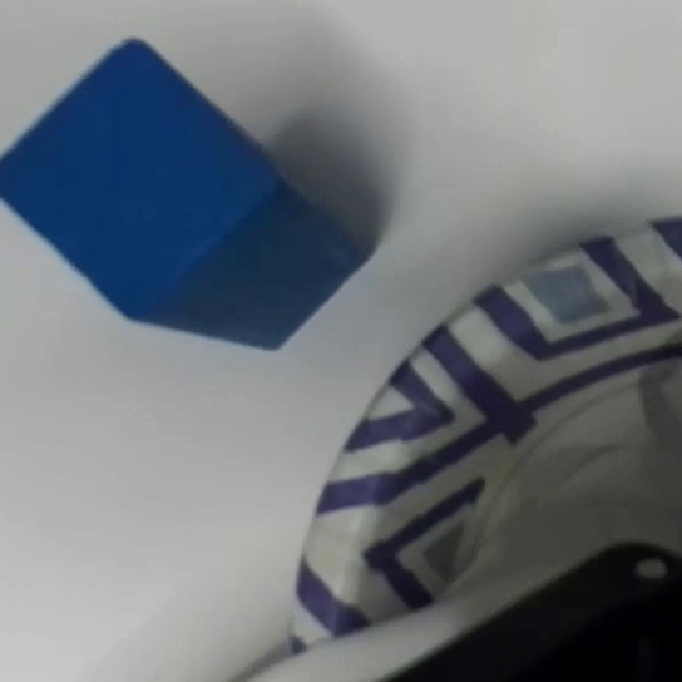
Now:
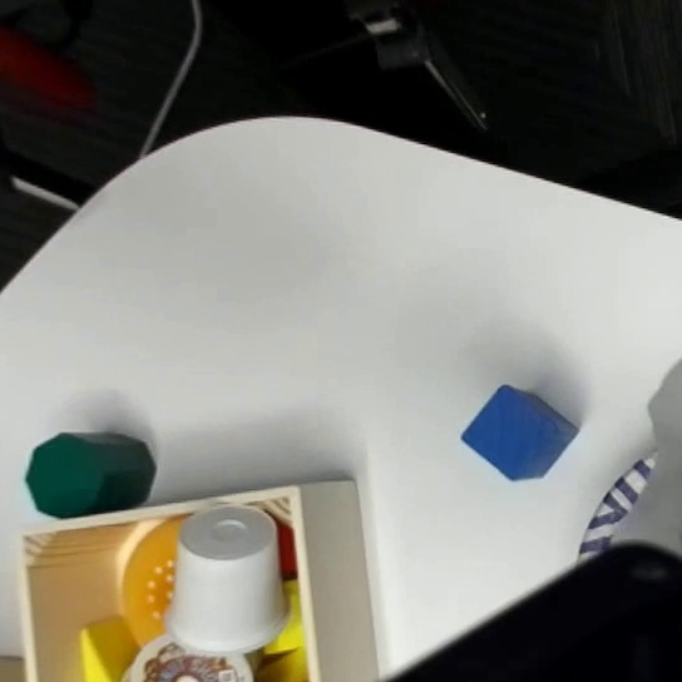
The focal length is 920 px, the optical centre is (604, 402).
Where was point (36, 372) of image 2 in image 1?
out of view
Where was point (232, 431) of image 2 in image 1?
out of view
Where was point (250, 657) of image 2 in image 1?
out of view
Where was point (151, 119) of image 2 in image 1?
out of view
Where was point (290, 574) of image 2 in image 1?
out of view
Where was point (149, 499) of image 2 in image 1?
out of view
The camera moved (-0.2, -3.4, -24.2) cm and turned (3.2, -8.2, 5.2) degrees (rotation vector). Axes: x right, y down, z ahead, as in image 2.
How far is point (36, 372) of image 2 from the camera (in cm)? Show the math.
Match in image 1: out of view, so can't triangulate
Depth by eye ≈ 47.7 cm
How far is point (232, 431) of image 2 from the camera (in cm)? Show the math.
Match in image 1: out of view, so can't triangulate
Depth by eye ≈ 46.3 cm
